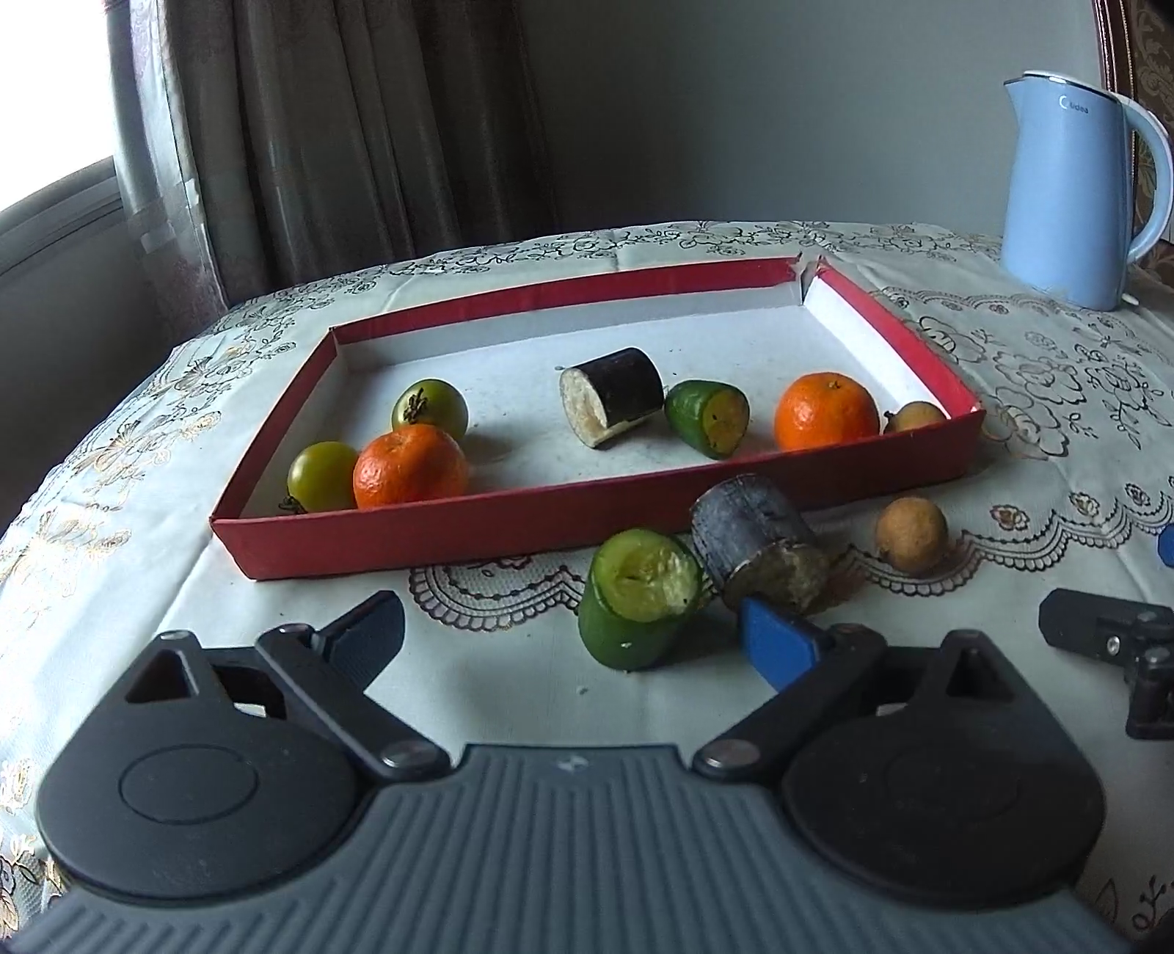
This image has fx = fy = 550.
One person says the green cucumber chunk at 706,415 is left of the orange at 413,461 in the camera view; another says right. Which word did the mistaken person use: left or right? Answer: Left
The arm sets a ruler down so it separates the green cucumber chunk from the orange at 413,461. Which side of the ruler is the green cucumber chunk on in the image, left or right? Answer: Right
